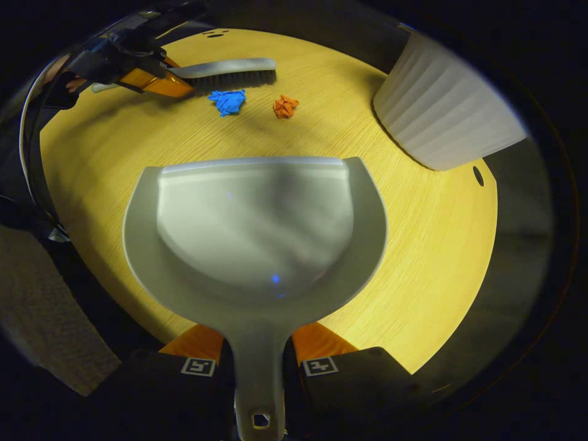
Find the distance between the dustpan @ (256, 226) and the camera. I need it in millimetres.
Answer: Estimated at 167 millimetres.
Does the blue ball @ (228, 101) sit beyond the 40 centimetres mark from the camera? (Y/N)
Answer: N
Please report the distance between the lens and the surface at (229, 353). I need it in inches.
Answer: It's roughly 3.0 inches from the lens.
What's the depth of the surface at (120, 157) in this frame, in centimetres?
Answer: Roughly 16.7 centimetres.
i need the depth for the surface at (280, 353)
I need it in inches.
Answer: 3.3 inches.
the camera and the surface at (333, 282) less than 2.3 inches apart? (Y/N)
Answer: N
